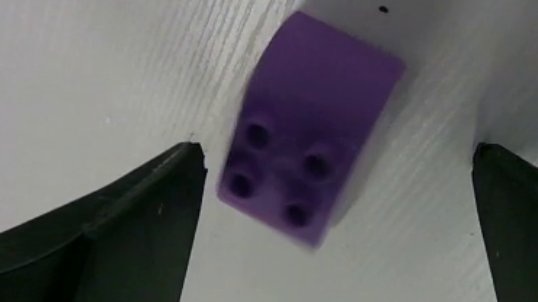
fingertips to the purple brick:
0.9 inches.
